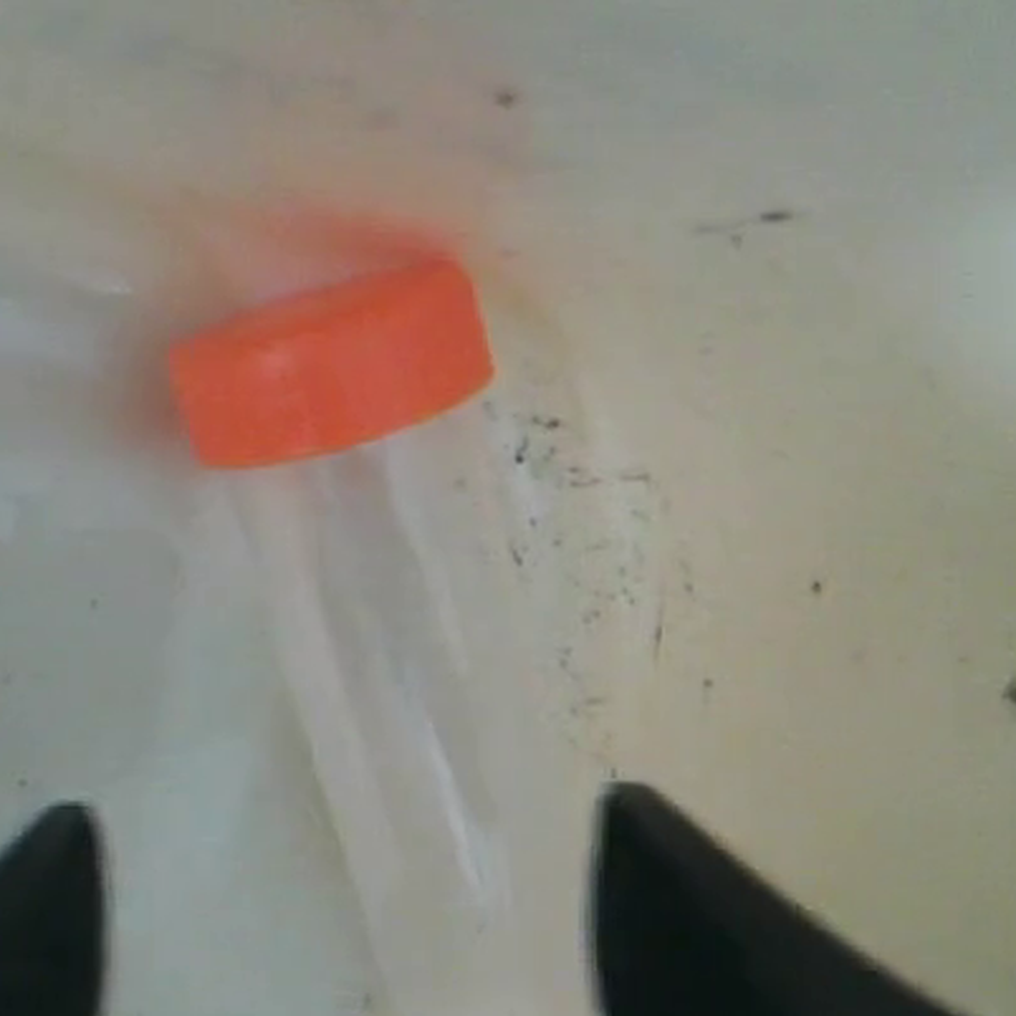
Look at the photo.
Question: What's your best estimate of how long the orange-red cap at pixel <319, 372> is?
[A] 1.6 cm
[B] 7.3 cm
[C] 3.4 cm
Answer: [C] 3.4 cm

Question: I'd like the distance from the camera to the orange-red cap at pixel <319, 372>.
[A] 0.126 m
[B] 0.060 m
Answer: [A] 0.126 m

